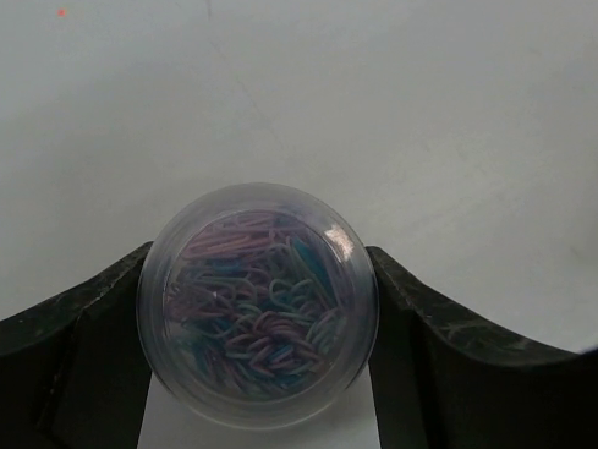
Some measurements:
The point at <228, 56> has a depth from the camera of 0.18 m.
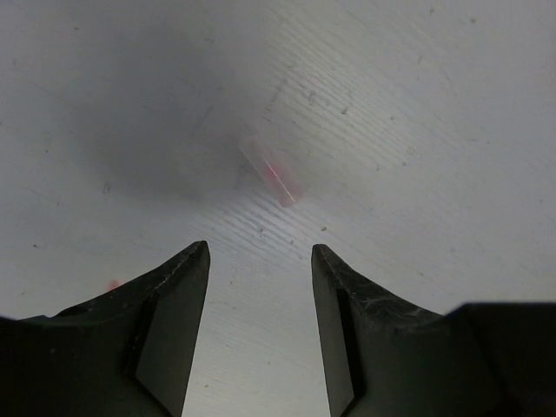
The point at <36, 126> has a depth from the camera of 0.15 m.
